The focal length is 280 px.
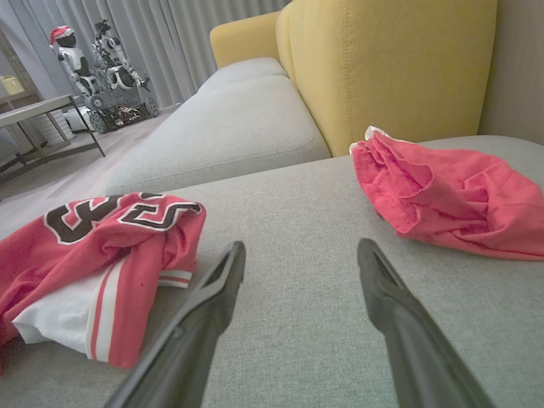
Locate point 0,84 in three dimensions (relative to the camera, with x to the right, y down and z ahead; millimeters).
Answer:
(-2594, -1145, 2850)

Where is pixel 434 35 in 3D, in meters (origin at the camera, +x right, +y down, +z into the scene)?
(0.284, -0.295, 0.479)

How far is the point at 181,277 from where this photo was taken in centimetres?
25.6

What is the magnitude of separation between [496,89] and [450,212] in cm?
48.5

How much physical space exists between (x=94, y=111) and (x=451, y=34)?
3.42 metres

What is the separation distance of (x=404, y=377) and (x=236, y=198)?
0.34 metres

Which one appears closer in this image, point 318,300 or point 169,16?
point 318,300

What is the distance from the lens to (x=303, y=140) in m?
0.68

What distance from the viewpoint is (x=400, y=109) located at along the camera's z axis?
54.3 cm

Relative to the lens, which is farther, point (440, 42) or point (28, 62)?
point (28, 62)

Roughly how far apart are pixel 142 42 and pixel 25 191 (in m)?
2.30

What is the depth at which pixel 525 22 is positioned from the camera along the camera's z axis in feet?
1.43

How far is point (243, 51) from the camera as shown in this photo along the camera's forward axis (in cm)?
268.5

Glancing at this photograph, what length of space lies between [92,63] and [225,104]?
3.17 meters

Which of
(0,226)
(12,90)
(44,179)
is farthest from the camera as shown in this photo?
(12,90)

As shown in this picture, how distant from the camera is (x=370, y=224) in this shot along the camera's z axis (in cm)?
27.9

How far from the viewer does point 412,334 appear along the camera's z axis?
2.58 inches

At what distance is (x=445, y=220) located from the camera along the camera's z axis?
0.709 ft

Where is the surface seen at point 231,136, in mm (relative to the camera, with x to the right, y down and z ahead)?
(-100, -167, 728)

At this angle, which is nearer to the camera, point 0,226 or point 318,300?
point 318,300

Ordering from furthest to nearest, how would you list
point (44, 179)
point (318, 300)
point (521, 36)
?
point (44, 179), point (521, 36), point (318, 300)

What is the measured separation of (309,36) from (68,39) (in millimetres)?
3514

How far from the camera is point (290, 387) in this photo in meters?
0.17
